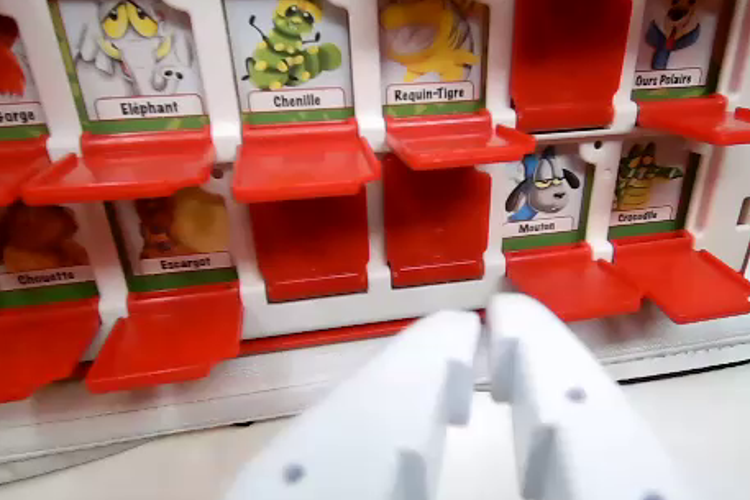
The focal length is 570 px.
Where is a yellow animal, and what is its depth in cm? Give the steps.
Location: (429, 40)
Endpoints: (384, 43), (470, 28)
Apparent size = sqrt((470 - 384)**2 + (43 - 28)**2) = 87 px
True size ~ 2.1 cm
Depth = focal length * true size / apparent size = 570 * 2.1 / 87 = 13.8 cm
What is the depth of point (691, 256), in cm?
16.4
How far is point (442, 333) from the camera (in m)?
0.09
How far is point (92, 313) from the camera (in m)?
0.14
